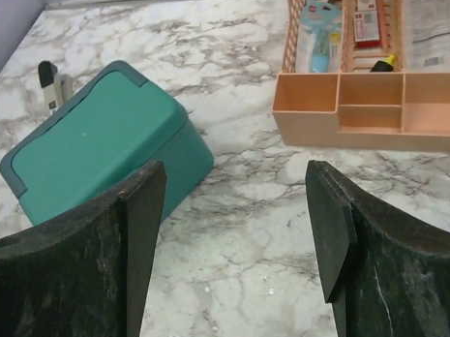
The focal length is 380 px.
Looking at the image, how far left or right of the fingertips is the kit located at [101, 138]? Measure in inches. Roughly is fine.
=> 7 inches left.
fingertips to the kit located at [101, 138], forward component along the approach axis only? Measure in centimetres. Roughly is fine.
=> Approx. 19 centimetres.
